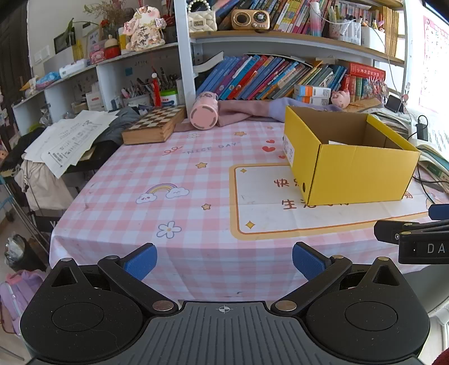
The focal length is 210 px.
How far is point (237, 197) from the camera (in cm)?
37.3
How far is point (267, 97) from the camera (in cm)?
77.9
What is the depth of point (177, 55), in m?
0.838
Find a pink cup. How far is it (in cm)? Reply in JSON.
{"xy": [204, 114], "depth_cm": 60.0}
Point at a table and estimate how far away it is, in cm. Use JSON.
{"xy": [196, 179], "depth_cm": 42.5}
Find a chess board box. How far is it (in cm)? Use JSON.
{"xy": [154, 124], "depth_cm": 58.0}
